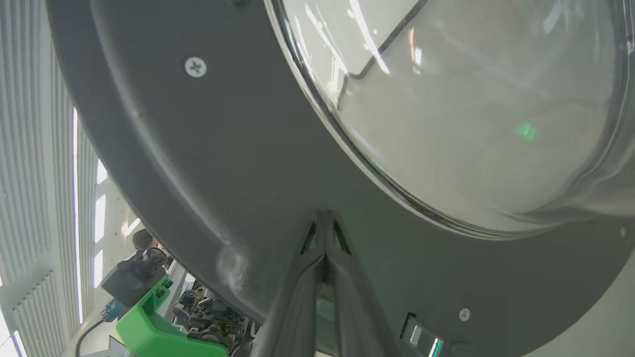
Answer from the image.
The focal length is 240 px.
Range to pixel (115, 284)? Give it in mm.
About 352 mm.
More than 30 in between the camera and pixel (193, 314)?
No.
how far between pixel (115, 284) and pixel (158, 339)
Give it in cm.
About 10.4 cm.
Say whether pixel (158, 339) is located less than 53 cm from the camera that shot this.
Yes.
